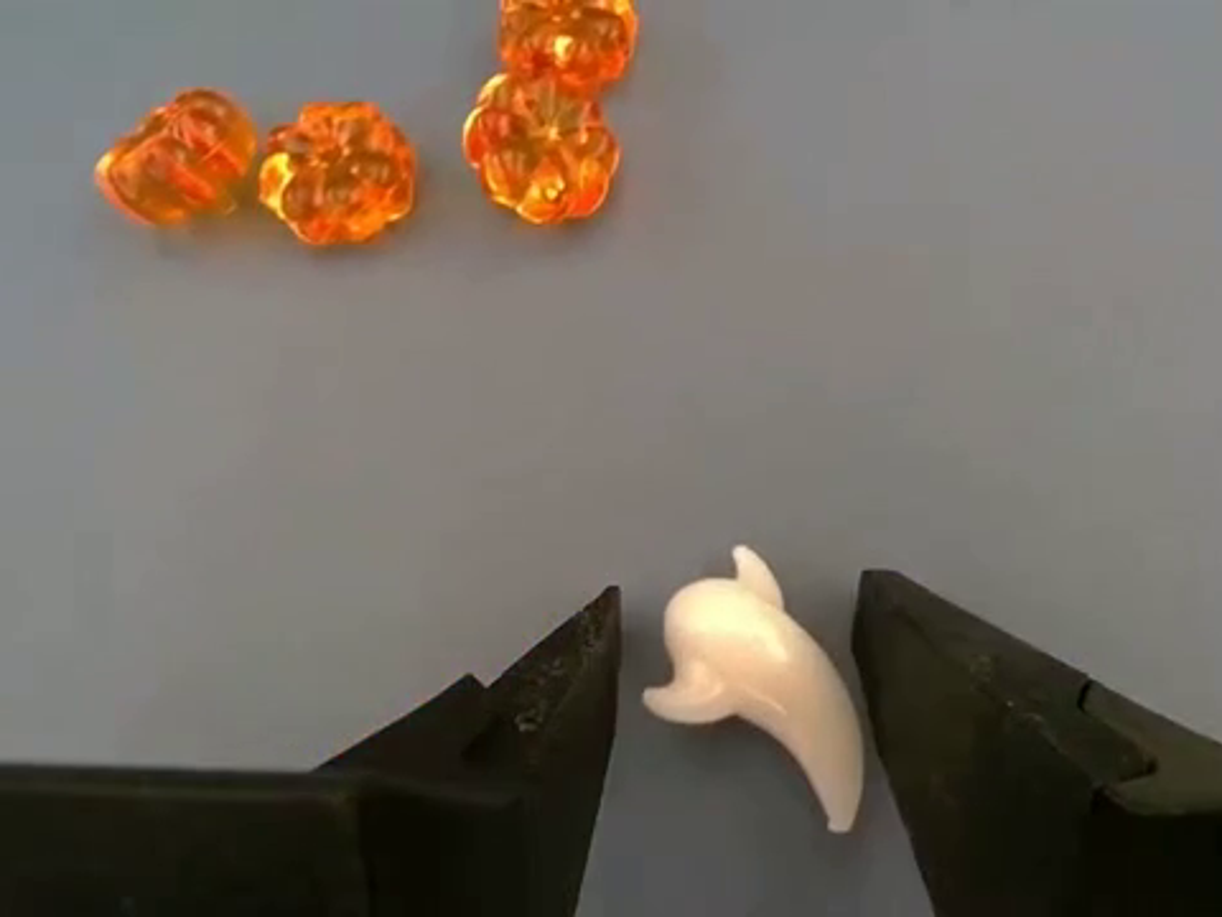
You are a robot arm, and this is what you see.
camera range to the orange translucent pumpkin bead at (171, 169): 12.6cm
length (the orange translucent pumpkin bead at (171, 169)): 2.4cm
